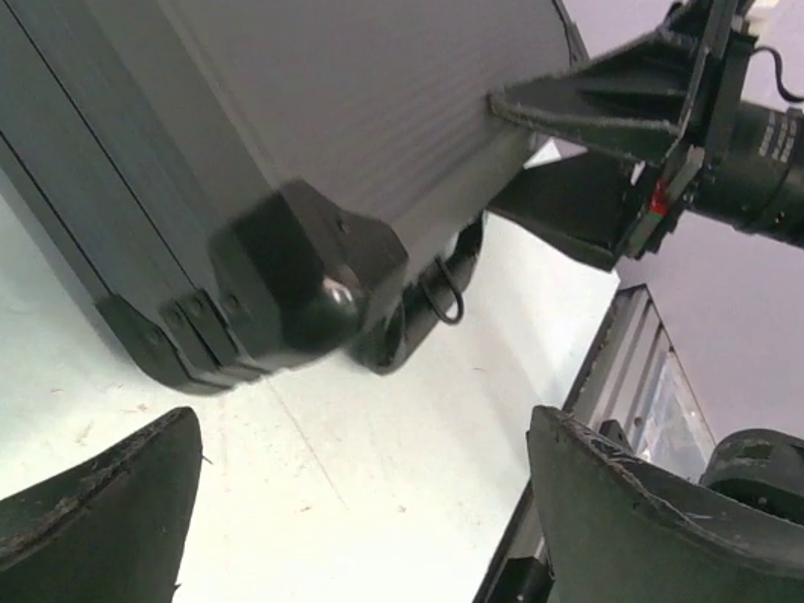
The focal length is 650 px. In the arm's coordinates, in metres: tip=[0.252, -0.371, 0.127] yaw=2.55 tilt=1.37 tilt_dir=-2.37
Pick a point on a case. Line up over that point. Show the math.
Case: at (256, 155)
Spot straight below the gripper: (118, 488)
Offset right in the picture: about -0.020 m, ignoring height (the point only appears right of the landing spot because of the viewpoint)
Offset up in the picture: about 0.076 m
Picture right, in the arm's axes = (cos(yaw), sin(yaw)) = (cos(2.55), sin(2.55)) = (-0.830, 0.558)
Picture up, in the arm's axes = (-sin(yaw), cos(yaw)) = (-0.558, -0.830)
Move = offset right * picture right + offset up * picture up = -0.020 * (-0.830, 0.558) + 0.076 * (-0.558, -0.830) = (-0.026, -0.074) m
Target = tip + move = (0.252, -0.371) + (-0.026, -0.074) = (0.226, -0.445) m
Length of the move = sqrt((-0.026)^2 + (-0.074)^2) = 0.078 m
Lined up before the move (within 0.02 m)? 0.078 >= 0.02, so no
